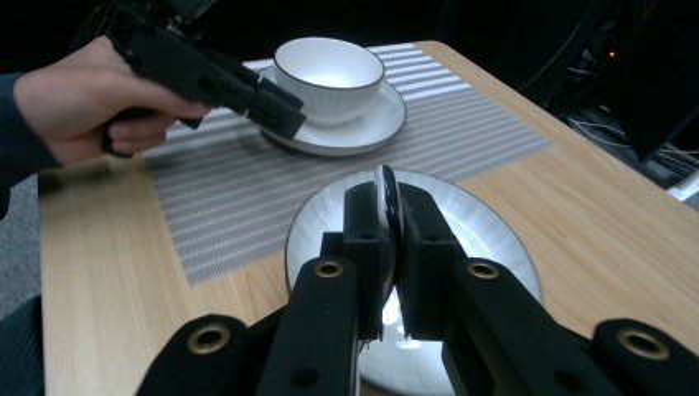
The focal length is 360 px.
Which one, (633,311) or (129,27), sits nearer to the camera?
(129,27)

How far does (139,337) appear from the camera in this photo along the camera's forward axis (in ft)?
0.744

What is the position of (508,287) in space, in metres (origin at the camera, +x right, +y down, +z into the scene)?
(0.029, 0.016, 0.064)

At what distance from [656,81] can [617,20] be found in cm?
36.2

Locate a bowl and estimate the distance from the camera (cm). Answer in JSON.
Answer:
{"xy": [328, 76], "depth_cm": 41.8}

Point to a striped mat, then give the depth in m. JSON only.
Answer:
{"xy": [248, 180], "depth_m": 0.336}

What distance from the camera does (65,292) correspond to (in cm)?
24.0

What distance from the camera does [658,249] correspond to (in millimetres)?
352

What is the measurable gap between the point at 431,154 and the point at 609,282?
20.7 cm

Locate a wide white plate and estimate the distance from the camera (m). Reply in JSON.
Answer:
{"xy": [485, 223], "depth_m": 0.294}

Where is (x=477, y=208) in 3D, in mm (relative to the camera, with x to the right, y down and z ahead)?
(107, 9, 298)

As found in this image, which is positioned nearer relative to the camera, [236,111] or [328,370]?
[328,370]

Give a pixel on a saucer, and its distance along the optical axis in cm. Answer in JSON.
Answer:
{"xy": [363, 131], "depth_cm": 40.3}

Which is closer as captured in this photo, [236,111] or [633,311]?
[236,111]

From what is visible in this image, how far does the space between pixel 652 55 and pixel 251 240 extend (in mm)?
1934

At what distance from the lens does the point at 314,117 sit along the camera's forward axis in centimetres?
36.6

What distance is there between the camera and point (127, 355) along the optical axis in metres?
0.218

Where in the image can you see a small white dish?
(384, 193)

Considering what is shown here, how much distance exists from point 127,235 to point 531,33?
1.484 metres

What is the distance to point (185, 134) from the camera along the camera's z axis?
0.369 m

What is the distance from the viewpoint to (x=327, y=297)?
6.2cm

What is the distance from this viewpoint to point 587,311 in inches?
11.39

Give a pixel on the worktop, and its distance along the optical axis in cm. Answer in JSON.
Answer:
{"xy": [106, 264], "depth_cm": 25.8}
